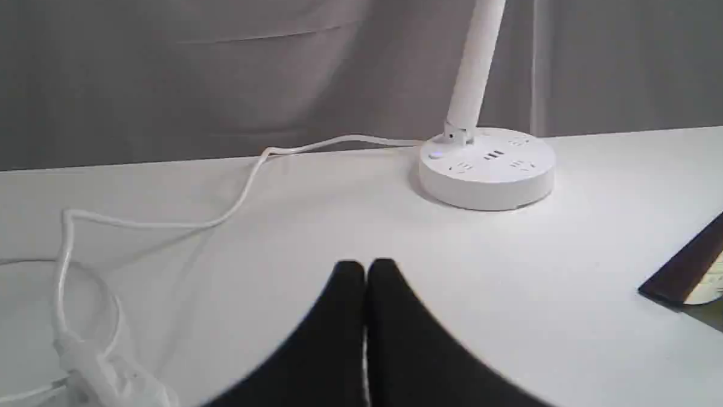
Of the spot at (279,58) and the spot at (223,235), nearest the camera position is the spot at (223,235).
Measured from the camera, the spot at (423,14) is 4.4 ft away.
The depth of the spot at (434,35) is 4.5 ft.
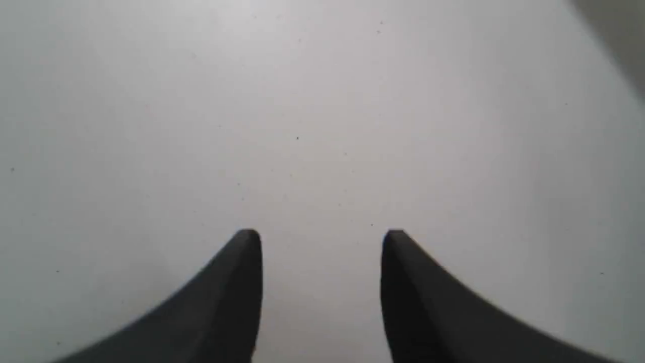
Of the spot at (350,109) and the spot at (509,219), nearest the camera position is the spot at (350,109).
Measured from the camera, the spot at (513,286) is 0.8 ft away.
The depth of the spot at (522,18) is 0.7 ft.
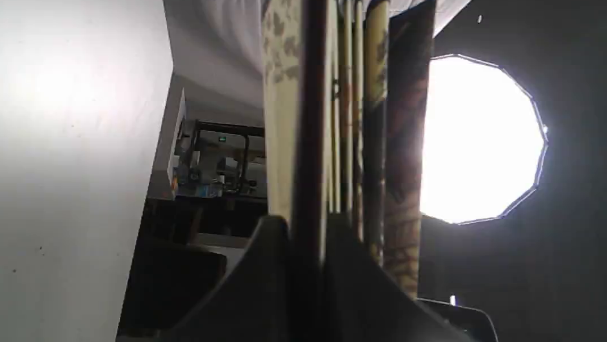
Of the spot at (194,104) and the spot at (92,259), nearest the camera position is the spot at (92,259).
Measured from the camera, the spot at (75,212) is 1.1 ft away.
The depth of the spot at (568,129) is 12.2 ft.
